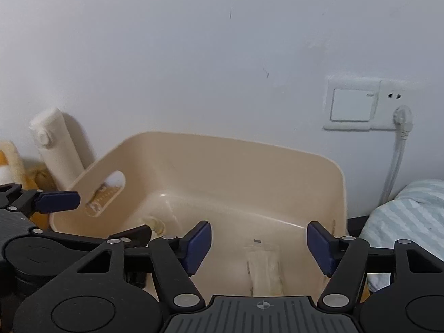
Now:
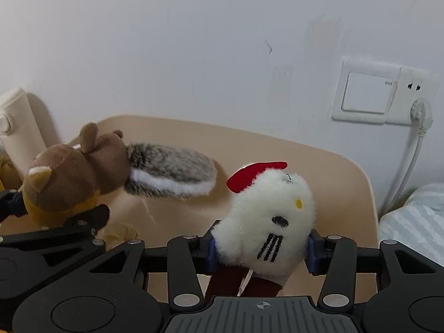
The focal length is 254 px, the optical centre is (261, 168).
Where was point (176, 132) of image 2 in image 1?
[194, 144]
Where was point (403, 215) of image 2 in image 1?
[390, 208]
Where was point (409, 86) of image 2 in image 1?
[390, 96]
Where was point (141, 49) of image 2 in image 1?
[162, 77]
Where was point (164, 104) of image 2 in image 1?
[182, 122]
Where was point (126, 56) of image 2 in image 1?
[149, 83]
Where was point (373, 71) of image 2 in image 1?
[355, 85]
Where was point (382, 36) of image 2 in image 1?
[361, 54]
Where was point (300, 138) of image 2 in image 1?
[297, 146]
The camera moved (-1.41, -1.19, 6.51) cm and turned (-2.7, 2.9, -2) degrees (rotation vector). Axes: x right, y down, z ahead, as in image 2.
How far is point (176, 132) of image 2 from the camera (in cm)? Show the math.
Same point in image 1: (194, 144)
Lens distortion: small
Without the rotation = (194, 144) rotated by (2.7, -2.9, 2) degrees = (181, 129)
Disparity in x = 181 − 176 = 5 px, too small to triangulate
Depth ≈ 25.5 cm
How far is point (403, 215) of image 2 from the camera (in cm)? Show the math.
Same point in image 1: (390, 208)
Lens distortion: too large to triangulate
Depth ≈ 30.9 cm
